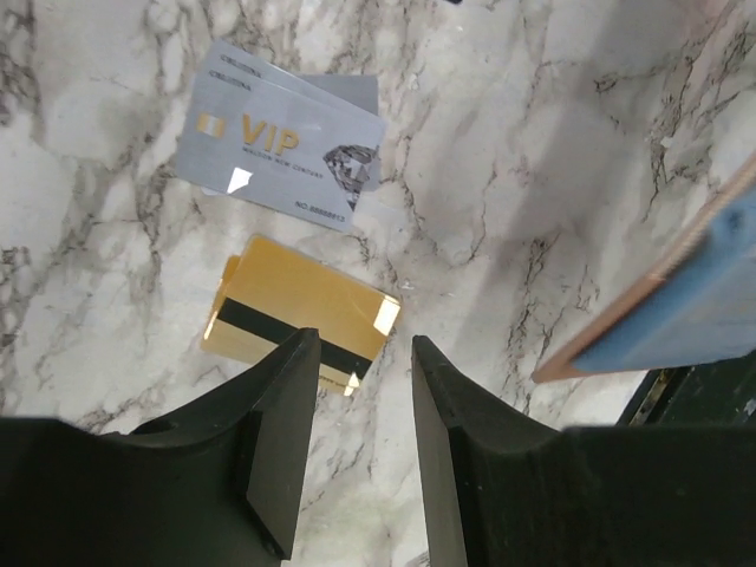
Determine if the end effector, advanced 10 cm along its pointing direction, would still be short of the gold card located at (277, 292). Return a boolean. false
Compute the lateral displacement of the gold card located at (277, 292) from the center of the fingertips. left by 47 mm
